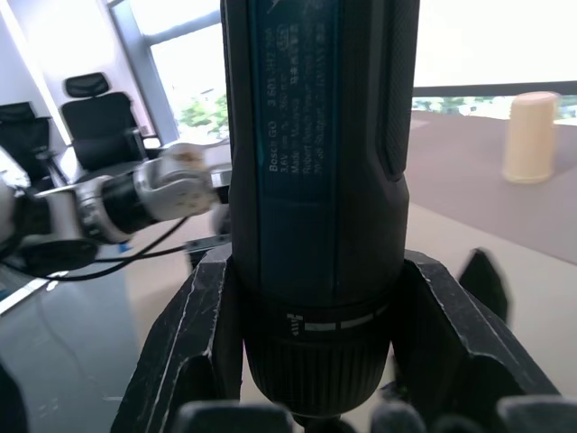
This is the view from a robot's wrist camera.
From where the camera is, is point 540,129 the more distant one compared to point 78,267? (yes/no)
Yes.

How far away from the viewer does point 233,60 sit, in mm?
63

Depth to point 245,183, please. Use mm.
67

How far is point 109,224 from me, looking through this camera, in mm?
315

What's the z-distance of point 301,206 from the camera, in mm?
64

